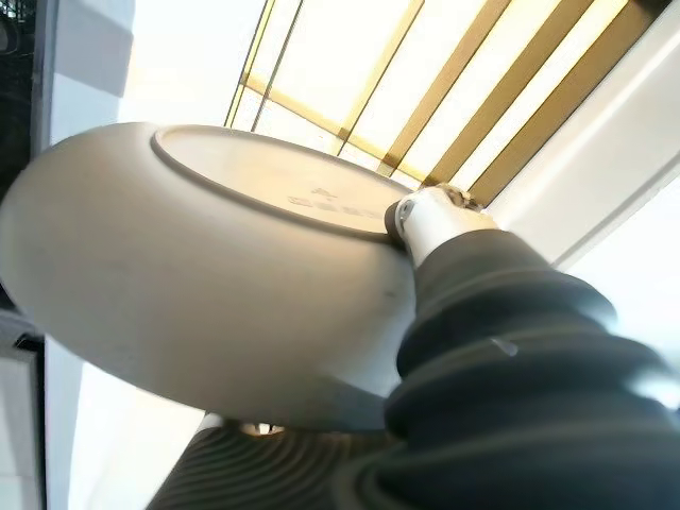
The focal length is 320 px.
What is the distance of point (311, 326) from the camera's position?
0.274 feet

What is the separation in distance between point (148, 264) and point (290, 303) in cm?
3.7

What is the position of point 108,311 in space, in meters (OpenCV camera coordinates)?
(-0.055, 0.013, 0.081)

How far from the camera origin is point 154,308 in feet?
0.264

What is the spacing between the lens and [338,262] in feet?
0.300

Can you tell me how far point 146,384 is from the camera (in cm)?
8.0

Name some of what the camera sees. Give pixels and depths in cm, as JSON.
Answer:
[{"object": "plate", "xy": [192, 275], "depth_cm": 8.1}]

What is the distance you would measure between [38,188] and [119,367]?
58mm

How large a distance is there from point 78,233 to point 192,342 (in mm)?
43

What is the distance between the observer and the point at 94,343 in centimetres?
8.1

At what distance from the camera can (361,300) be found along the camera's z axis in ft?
0.291

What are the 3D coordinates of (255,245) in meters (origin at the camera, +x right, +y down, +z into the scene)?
(-0.020, -0.003, 0.087)

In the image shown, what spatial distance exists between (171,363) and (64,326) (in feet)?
0.098

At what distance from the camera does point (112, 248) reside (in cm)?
8.4

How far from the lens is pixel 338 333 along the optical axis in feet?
0.278
